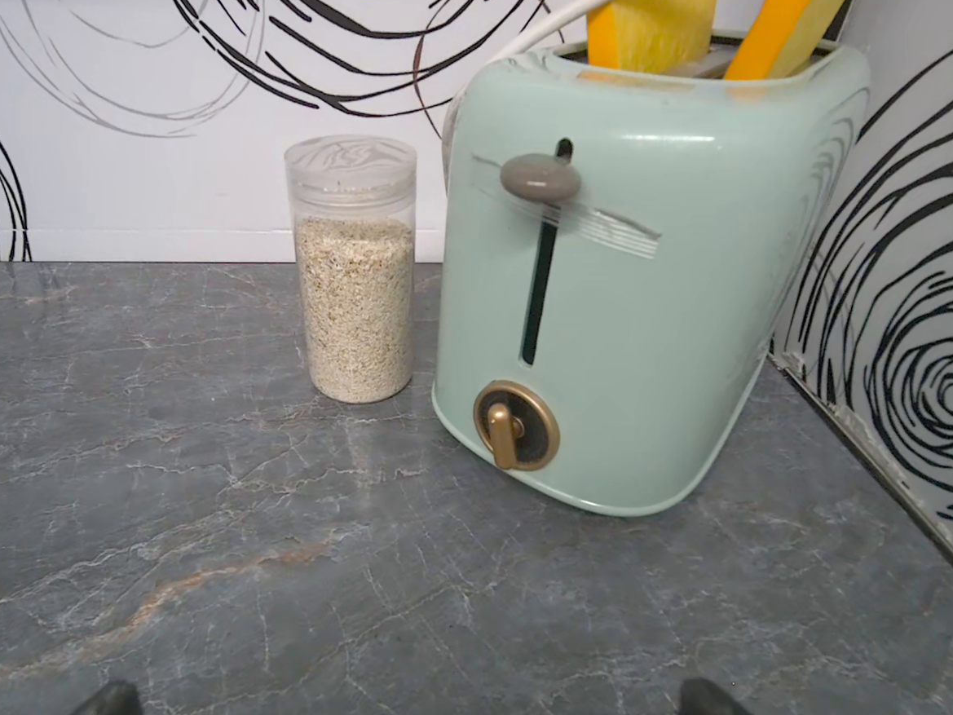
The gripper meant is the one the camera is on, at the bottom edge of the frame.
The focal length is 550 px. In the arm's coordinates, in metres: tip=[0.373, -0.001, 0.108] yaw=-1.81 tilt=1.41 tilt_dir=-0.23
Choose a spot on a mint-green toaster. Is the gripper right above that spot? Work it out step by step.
Mint-green toaster: pixel (625, 282)
Spot straight below the gripper: below the image
Error right in the image ≈ 0.069 m
Error up in the image ≈ 0.115 m
Image right, in the arm's axes = (cos(yaw), sin(yaw)) = (cos(-1.81), sin(-1.81)) = (-0.237, -0.972)
Image up, in the arm's axes = (-sin(yaw), cos(yaw)) = (0.972, -0.237)
Move = error right × image right + error up × image up = 0.069 × (-0.237, -0.972) + 0.115 × (0.972, -0.237) = (0.095, -0.094) m
Target = tip + move = (0.373, -0.001) + (0.095, -0.094) = (0.468, -0.095) m
Length of the move = √(0.095² + (-0.094)²) = 0.134 m
Lined up (within 0.02 m)? 0.134 ≥ 0.02, so no
